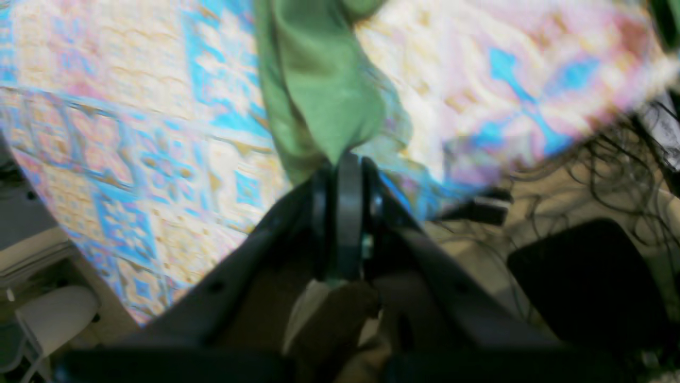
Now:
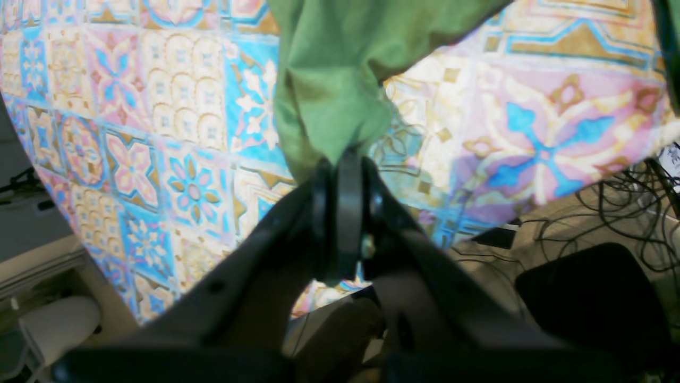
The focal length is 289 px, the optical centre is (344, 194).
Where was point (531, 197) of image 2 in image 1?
[518, 156]
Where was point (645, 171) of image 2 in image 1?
[637, 143]
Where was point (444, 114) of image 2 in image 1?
[420, 64]
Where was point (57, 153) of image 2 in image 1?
[30, 133]
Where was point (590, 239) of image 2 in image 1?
[581, 214]
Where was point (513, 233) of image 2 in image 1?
[505, 210]
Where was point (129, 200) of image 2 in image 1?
[102, 180]
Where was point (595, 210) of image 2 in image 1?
[585, 185]
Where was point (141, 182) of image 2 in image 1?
[112, 160]
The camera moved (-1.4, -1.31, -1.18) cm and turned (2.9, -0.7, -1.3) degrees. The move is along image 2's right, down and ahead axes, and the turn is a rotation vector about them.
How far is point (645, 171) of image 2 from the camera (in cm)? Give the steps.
In image 1: (637, 143)
Lens distortion: small
With the camera's turn undone = (637, 143) rotated by (-2.9, 0.7, 1.3) degrees = (643, 164)
Parallax in y = 164 − 171 = -7 px, too small to triangulate
Estimated depth ≈ 65.8 cm
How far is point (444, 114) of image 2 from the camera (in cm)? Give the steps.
In image 1: (420, 64)
Lens distortion: small
With the camera's turn undone = (420, 64) rotated by (-2.9, 0.7, 1.3) degrees = (425, 83)
Parallax in y = 83 − 114 = -31 px
Pixels from centre = 83 − 194 = -111 px
Depth = (focal length × move down − pixels from centre × move ahead) / parallax = (289 × (-1.31) − (-111) × (-1.18)) / (-31) = (-378.59 − 130.98) / (-31) = -509.57 / (-31) = 16.4 cm
